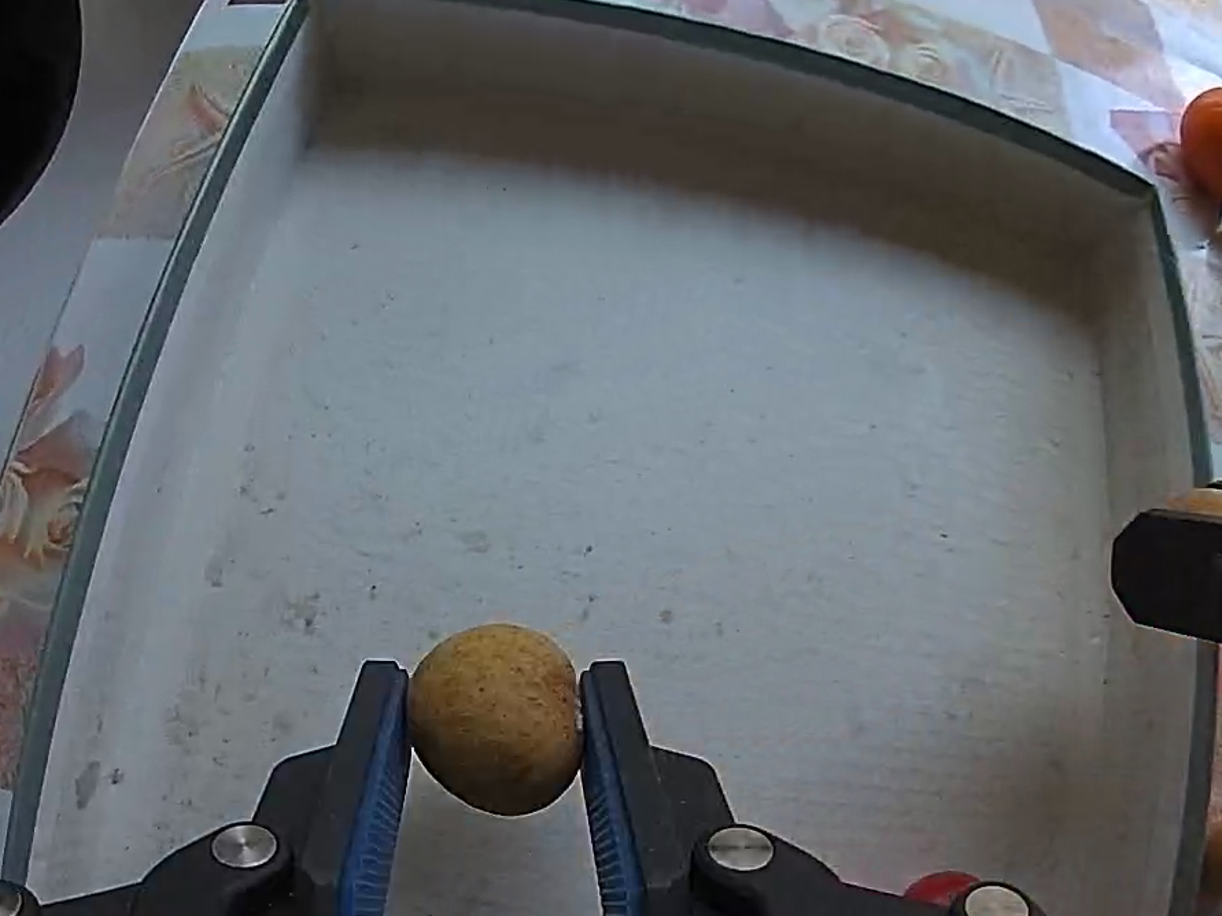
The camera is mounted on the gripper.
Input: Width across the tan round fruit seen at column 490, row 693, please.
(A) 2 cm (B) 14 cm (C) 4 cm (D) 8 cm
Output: (A)
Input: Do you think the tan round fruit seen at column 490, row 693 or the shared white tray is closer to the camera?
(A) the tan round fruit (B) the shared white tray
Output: (A)
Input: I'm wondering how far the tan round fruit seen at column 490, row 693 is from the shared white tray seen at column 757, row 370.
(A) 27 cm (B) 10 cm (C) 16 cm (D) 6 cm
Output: (B)
